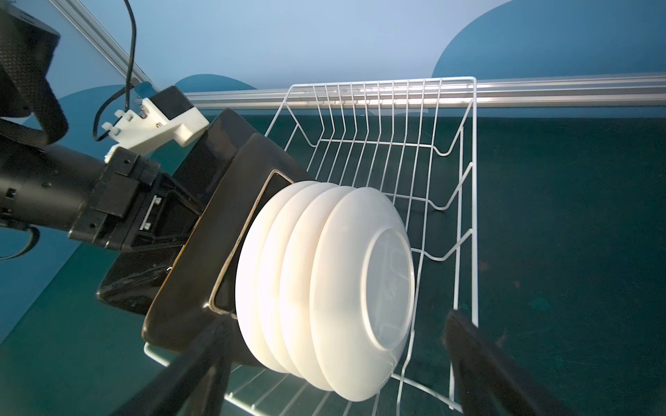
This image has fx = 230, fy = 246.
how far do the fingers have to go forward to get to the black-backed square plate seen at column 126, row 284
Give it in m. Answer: 0.082 metres.
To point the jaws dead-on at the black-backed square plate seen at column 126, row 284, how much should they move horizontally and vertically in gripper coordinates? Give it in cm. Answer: 18.0 centimetres left and 6.6 centimetres down.
